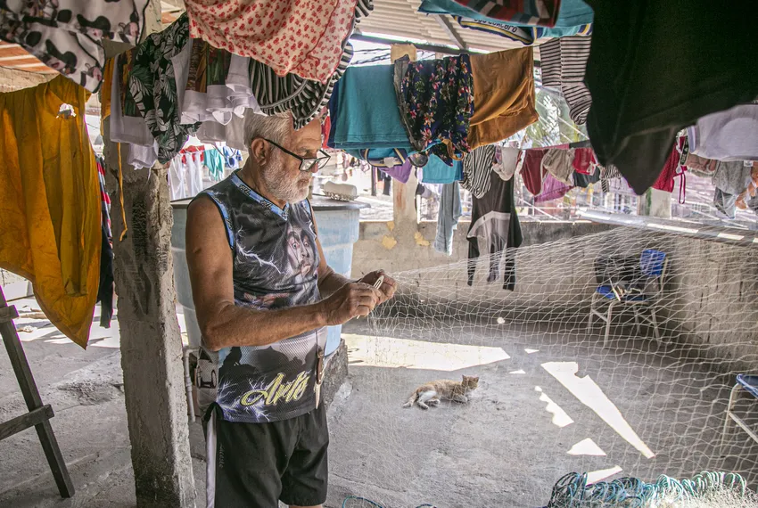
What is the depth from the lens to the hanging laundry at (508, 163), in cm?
489.5
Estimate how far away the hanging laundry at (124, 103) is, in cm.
202.5
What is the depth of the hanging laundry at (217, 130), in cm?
258.8
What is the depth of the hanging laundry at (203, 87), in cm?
183.3
